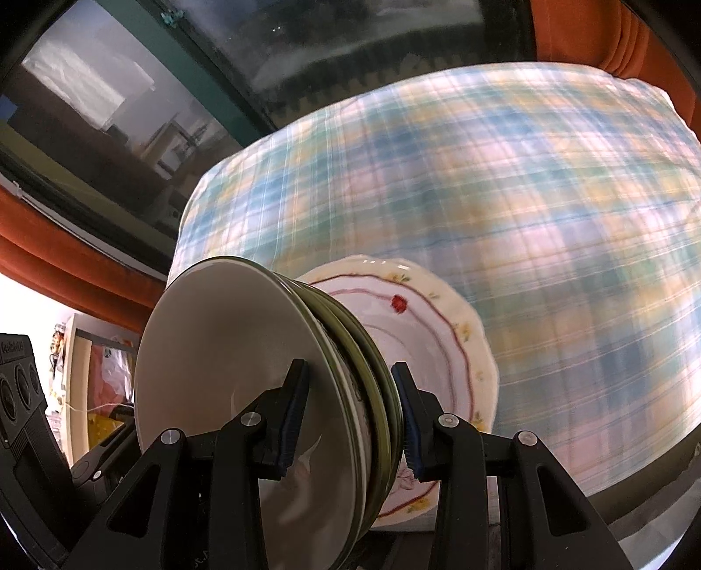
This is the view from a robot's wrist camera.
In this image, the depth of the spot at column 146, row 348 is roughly 10.6 centimetres.
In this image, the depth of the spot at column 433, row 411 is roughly 8.3 centimetres.
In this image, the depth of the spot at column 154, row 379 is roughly 10.9 centimetres.
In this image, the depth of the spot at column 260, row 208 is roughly 35.3 centimetres.
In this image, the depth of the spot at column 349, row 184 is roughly 30.3 centimetres.
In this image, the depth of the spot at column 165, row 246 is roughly 107.3 centimetres.
